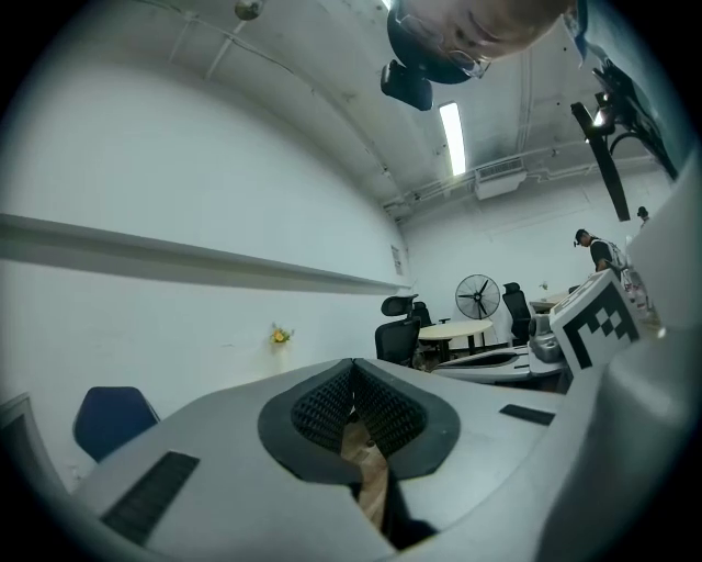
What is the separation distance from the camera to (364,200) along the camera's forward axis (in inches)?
104.10

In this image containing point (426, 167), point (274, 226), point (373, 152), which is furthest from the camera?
point (426, 167)

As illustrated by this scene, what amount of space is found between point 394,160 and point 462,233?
2185mm

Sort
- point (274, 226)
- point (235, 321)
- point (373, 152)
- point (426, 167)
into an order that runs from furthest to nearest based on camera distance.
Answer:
point (426, 167)
point (373, 152)
point (274, 226)
point (235, 321)

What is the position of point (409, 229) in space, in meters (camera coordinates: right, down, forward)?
(1.518, -1.308, 4.003)

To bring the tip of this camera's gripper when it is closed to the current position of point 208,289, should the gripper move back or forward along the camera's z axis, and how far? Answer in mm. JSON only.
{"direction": "forward", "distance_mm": 702}

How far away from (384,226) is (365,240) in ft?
3.608

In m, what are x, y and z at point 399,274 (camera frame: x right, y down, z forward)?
(0.970, -0.116, 3.168)

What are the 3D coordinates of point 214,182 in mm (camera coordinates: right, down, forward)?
(-825, -597, 746)

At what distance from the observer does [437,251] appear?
3.537 m

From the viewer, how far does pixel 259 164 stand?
105.1 centimetres

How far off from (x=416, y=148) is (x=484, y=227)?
2.241 metres

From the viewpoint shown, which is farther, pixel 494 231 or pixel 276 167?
pixel 494 231

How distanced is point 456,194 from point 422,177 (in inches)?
46.76

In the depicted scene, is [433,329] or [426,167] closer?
[433,329]

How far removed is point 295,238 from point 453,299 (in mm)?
3376

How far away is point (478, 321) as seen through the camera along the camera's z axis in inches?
77.58

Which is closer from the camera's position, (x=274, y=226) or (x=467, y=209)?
(x=274, y=226)

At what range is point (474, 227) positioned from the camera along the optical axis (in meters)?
3.060

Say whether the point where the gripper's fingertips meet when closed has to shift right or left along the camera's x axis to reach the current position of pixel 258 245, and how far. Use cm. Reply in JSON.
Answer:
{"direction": "left", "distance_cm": 59.9}

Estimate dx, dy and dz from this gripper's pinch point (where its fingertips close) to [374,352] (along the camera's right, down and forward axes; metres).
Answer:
(0.319, 0.925, 2.012)

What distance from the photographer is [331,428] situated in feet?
0.240

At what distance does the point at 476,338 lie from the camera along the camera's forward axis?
2.621 meters

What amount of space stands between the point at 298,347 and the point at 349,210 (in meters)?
1.754

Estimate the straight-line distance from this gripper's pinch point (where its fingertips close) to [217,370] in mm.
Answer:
1100

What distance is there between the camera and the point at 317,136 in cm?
173.9

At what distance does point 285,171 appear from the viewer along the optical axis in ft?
4.207
